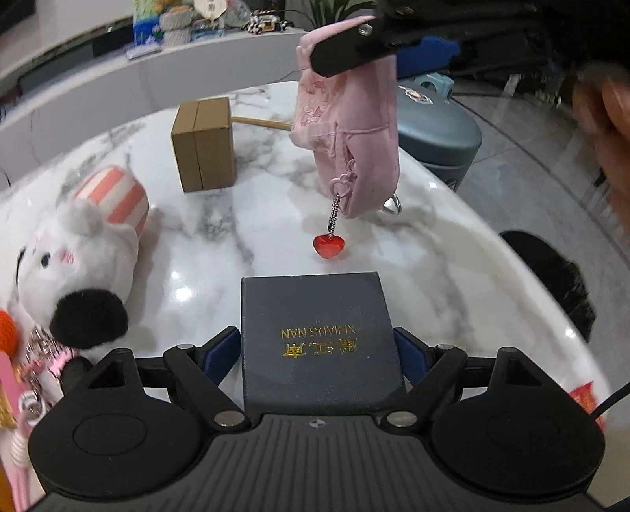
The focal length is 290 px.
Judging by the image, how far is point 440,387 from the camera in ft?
0.238

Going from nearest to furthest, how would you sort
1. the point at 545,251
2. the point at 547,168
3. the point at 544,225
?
the point at 545,251 → the point at 544,225 → the point at 547,168

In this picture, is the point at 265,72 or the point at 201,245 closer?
the point at 201,245

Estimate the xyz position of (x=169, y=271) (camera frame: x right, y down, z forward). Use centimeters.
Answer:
(-9.9, 0.5, 18.1)

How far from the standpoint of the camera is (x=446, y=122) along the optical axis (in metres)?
0.377

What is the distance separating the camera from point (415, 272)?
0.204m

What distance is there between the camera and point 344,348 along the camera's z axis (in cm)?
12.7

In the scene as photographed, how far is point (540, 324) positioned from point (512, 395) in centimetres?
18.8

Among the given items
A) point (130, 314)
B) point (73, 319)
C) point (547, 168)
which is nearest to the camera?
point (73, 319)

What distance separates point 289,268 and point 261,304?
0.058 metres

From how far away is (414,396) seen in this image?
0.232 feet

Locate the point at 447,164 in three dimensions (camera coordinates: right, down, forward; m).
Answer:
(0.192, -0.144, 0.381)

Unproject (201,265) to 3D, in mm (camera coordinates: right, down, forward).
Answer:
(-77, 1, 186)

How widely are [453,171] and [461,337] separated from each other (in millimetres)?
308

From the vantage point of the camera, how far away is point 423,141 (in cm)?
35.4

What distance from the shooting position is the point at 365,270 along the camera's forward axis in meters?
0.200

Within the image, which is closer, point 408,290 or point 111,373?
point 111,373

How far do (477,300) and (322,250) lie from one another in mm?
122

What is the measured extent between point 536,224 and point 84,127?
6.060ft

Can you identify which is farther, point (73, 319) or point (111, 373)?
point (73, 319)

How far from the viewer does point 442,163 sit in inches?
14.85

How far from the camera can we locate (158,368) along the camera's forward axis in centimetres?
8.4

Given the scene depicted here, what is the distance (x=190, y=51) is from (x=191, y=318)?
3.940 ft
